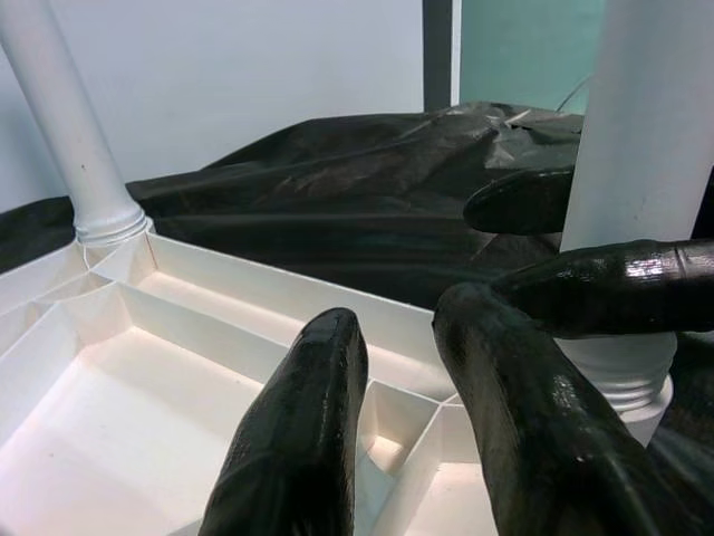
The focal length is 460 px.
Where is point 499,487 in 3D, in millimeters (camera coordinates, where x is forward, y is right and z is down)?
(67, 20, 32)

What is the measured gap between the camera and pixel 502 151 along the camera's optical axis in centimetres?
49.0

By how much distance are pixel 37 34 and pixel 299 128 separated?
326 millimetres

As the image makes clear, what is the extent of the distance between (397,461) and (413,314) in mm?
66

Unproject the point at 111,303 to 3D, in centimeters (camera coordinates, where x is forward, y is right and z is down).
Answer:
(27.1, -15.0, 2.1)

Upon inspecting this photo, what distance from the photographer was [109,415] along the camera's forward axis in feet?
0.753

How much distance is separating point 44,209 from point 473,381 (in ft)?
1.557

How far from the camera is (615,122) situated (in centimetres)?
12.5

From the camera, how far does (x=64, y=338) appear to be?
0.842 feet

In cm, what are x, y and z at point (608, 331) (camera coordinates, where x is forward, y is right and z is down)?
(12.2, 6.6, 1.7)

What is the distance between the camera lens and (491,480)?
0.229 ft

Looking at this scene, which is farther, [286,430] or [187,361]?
[187,361]

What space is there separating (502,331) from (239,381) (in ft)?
0.625

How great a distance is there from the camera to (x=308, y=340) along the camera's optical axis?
8.2 centimetres

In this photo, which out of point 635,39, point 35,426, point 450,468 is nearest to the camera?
point 635,39

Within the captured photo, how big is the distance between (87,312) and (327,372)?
248 mm

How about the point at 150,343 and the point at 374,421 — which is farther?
the point at 150,343

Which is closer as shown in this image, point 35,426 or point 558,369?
point 558,369

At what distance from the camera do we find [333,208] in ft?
1.308

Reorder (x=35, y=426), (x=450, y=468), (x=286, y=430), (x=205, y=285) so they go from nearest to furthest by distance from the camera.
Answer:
(x=286, y=430) → (x=450, y=468) → (x=35, y=426) → (x=205, y=285)

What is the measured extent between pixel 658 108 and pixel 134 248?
0.310 m

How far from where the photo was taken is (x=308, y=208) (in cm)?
39.9

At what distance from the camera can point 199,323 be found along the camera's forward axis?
0.243 meters
